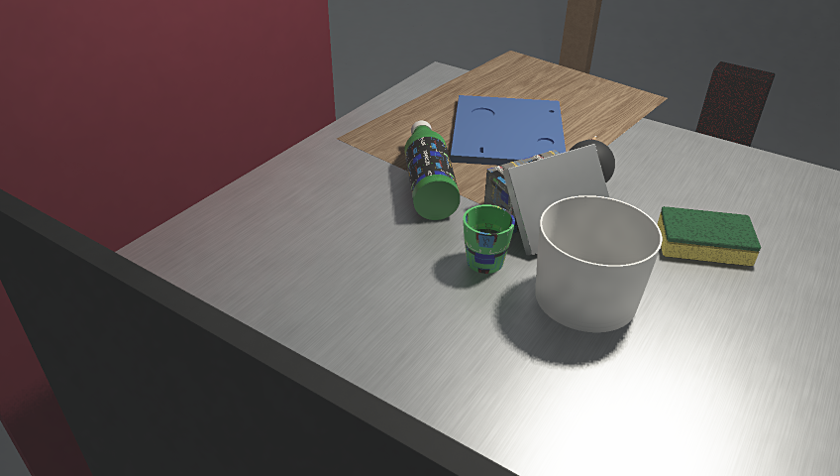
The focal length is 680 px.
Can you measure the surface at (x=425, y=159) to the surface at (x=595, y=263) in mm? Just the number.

250

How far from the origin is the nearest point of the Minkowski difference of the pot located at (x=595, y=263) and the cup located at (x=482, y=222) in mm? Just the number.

34

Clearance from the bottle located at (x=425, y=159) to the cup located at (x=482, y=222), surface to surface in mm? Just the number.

63

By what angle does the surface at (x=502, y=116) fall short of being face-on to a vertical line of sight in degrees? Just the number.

0

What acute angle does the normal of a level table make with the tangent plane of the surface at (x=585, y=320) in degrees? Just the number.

4

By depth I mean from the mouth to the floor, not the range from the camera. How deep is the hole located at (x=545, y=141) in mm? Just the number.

4

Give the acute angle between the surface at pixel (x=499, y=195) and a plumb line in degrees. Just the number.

0

